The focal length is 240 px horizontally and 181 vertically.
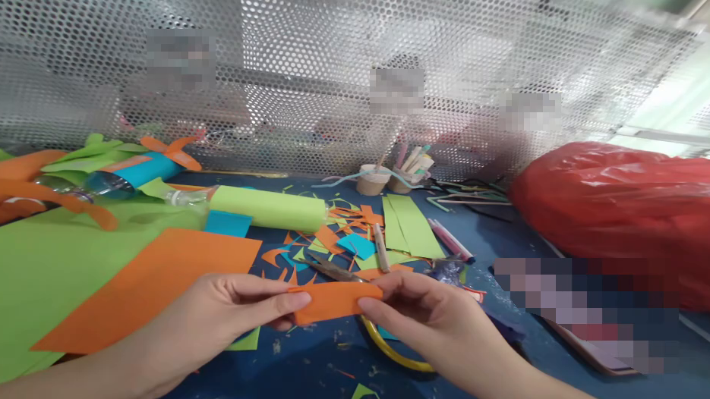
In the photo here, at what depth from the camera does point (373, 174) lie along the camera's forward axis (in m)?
0.49

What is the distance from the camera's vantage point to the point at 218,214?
1.007ft

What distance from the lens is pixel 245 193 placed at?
1.066ft

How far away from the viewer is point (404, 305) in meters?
0.22

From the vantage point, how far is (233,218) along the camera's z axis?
1.023 ft

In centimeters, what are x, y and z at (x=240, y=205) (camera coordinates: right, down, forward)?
(-16.2, 1.2, 32.2)

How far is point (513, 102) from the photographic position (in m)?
1.55

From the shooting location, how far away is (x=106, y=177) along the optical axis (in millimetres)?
321

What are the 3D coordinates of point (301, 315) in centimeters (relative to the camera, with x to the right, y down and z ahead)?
(-4.2, 11.9, 18.2)

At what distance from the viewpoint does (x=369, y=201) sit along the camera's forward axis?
511 millimetres

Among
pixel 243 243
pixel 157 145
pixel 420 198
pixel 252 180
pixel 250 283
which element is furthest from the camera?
pixel 420 198

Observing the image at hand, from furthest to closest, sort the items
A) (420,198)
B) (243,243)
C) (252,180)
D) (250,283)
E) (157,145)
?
(420,198), (252,180), (157,145), (243,243), (250,283)

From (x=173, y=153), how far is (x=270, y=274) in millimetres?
361

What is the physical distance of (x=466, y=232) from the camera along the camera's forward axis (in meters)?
0.46

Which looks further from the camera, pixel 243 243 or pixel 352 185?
pixel 352 185

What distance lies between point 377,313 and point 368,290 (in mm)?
20

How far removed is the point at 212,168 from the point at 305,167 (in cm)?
21.6

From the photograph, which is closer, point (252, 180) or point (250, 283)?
point (250, 283)

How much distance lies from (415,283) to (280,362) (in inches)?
5.87

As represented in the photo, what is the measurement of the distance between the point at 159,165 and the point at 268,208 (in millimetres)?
248

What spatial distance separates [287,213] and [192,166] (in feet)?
0.88

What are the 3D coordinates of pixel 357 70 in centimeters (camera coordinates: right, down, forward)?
(1.3, -131.6, 183.3)

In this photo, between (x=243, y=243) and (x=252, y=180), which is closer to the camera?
(x=243, y=243)
